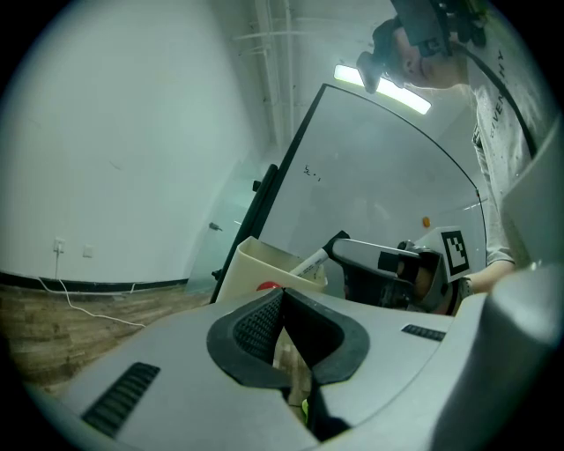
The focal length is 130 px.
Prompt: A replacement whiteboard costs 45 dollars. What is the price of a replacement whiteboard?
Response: 45 dollars

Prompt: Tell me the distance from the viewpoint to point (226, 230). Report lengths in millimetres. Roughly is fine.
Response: About 2289 mm.

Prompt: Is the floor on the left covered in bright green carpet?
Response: No, it looks like brown wood.

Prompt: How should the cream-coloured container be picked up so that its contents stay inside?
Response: Keep it upright and lift gently

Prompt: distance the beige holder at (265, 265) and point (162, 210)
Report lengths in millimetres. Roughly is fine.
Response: About 1607 mm.

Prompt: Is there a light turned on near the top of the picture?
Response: Yes, a bright light is glowing on the ceiling.

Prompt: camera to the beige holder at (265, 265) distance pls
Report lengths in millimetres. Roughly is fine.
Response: About 145 mm.

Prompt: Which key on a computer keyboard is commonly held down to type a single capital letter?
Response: The Shift key

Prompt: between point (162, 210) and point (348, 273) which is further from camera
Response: Point (162, 210).

